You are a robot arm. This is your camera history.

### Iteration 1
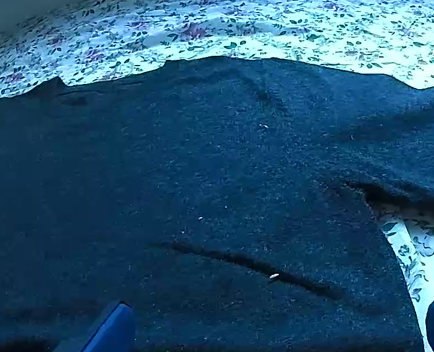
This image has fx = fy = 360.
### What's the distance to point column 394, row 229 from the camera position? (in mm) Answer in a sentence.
The camera is 177 mm from point column 394, row 229.

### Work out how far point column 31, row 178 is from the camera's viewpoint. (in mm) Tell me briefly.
About 268 mm from the camera.

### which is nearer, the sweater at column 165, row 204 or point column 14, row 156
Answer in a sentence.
That's the sweater at column 165, row 204.

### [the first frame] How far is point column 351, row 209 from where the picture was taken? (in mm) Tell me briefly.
About 184 mm.

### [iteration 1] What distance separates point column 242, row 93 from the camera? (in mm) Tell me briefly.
Depth: 295 mm.


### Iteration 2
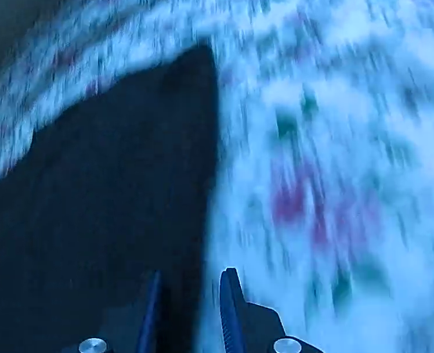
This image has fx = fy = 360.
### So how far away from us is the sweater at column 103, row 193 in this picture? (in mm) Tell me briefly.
Looks like 187 mm.

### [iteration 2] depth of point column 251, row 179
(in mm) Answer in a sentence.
The camera is 149 mm from point column 251, row 179.


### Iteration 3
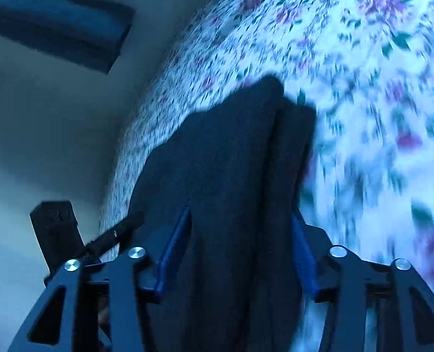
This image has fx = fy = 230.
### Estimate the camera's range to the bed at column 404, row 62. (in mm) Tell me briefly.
Estimated at 77 mm.

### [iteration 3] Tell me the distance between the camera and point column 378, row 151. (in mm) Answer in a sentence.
It's roughly 87 mm from the lens.

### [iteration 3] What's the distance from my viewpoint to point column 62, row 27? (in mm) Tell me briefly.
Roughly 475 mm.

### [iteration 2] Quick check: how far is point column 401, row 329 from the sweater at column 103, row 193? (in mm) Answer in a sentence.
It's about 157 mm.

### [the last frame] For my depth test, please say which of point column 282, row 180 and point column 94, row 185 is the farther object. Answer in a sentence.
My answer is point column 94, row 185.

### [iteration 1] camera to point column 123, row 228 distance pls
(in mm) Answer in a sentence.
It's roughly 209 mm from the lens.

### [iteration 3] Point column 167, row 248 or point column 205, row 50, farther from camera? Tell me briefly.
Point column 205, row 50, I'd say.

